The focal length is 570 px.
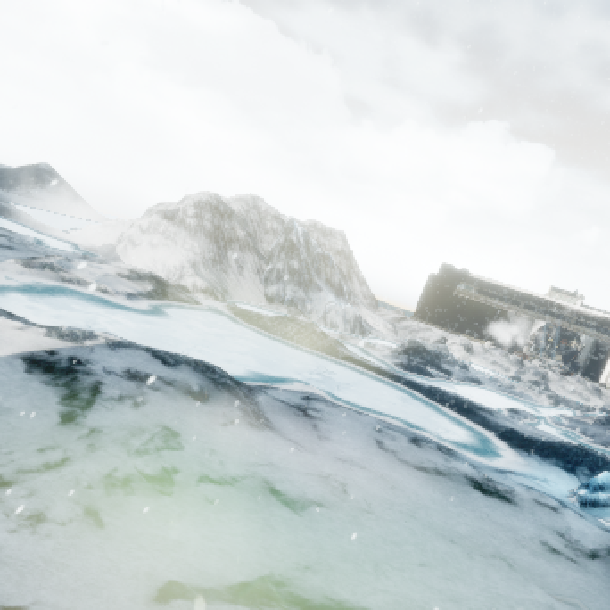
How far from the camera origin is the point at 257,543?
7176 millimetres

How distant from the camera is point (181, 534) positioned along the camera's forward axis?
6778mm

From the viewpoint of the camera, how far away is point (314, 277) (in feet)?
122

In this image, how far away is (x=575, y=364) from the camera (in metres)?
47.1

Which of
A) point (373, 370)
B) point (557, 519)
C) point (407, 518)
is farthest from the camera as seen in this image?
point (373, 370)

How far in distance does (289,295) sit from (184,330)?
13.7m

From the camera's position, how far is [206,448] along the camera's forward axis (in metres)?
9.27

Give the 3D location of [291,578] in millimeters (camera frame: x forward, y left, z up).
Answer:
(6514, 164, -3315)

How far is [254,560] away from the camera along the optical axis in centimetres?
671

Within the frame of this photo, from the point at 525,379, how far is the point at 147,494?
33.7 metres

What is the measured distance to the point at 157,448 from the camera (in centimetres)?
854

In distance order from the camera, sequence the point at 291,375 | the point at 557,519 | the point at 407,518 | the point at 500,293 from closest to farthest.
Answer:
the point at 407,518 < the point at 557,519 < the point at 291,375 < the point at 500,293

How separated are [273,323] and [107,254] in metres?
12.2

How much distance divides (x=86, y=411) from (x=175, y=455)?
1.77 m

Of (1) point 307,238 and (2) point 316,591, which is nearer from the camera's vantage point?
(2) point 316,591

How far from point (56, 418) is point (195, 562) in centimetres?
374

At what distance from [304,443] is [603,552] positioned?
604 centimetres

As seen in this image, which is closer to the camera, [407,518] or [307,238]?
[407,518]

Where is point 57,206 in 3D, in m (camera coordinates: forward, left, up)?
(51.96, 22.40, 8.65)

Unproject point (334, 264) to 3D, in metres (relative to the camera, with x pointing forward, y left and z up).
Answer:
(39.37, -1.89, 2.47)

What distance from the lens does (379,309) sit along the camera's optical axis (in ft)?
146

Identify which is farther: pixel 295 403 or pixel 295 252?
pixel 295 252

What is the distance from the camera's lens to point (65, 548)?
5654 mm
